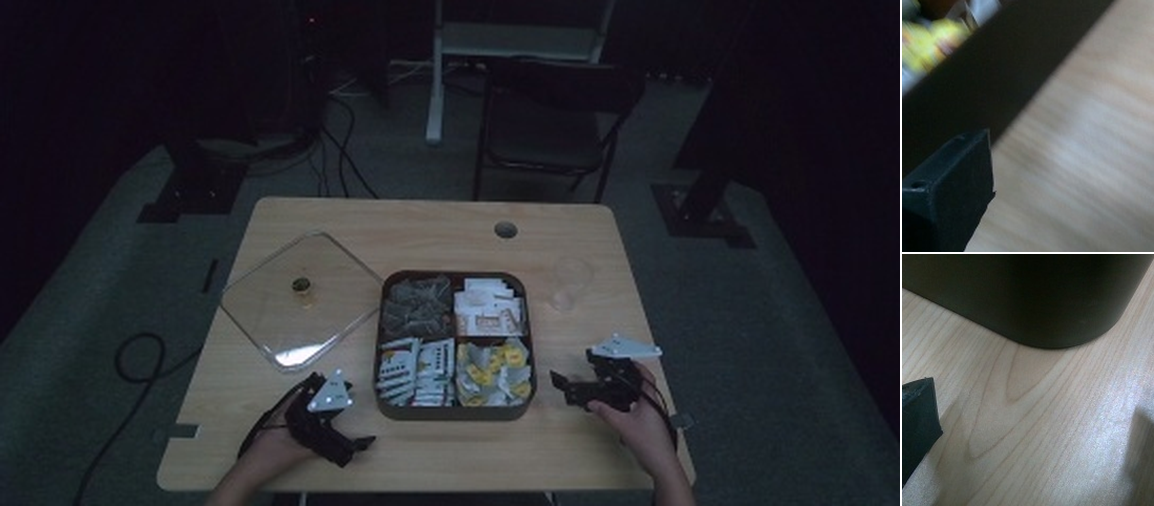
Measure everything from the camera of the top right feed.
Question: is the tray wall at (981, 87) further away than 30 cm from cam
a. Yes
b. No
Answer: b.

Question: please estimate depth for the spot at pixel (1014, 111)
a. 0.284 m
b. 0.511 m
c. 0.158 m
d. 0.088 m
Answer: c.

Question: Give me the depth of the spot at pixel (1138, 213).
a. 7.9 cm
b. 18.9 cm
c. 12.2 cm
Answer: c.

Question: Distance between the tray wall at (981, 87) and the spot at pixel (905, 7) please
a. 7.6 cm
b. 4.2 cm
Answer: a.

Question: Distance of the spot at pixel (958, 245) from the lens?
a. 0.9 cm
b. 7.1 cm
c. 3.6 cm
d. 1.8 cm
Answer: b.

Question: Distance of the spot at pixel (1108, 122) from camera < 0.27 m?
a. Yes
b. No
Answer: a.

